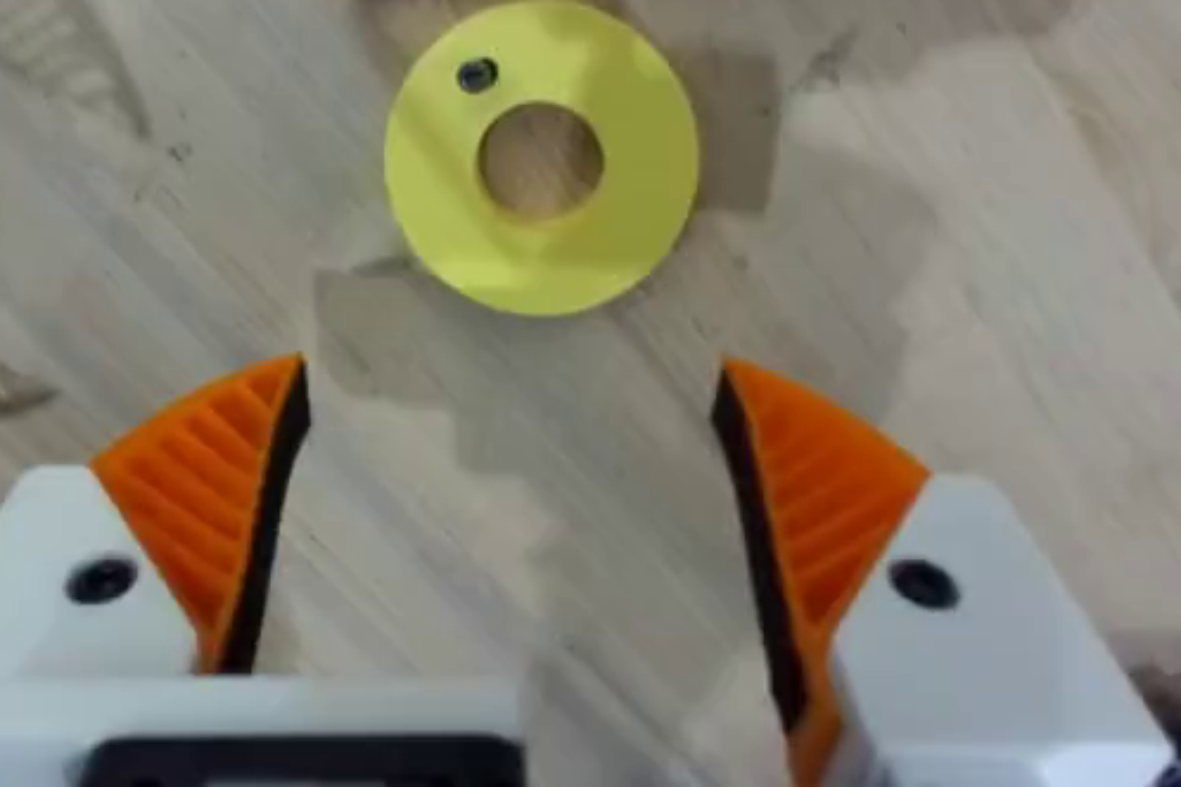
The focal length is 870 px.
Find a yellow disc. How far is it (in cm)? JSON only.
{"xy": [551, 266], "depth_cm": 25.5}
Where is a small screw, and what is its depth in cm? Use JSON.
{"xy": [475, 72], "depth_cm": 23.8}
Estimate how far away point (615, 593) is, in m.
0.319
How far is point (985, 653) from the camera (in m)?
0.131
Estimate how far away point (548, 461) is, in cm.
30.0
